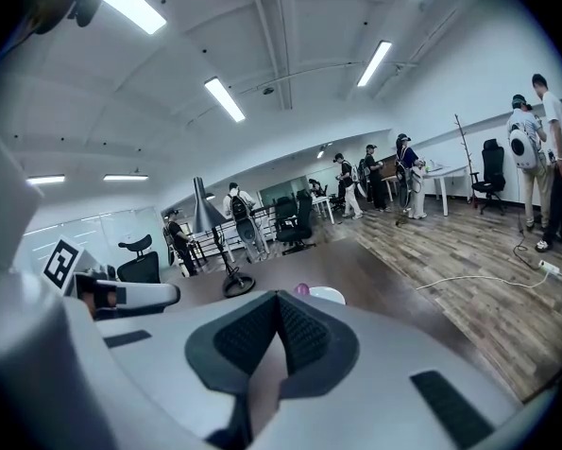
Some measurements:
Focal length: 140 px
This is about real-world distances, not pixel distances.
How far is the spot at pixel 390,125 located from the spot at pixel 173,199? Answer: Close to 7.306 meters.
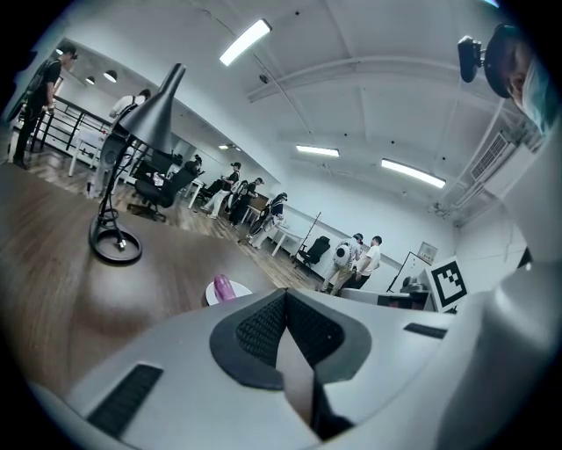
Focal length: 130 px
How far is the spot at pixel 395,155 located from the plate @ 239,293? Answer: Close to 3.642 meters.
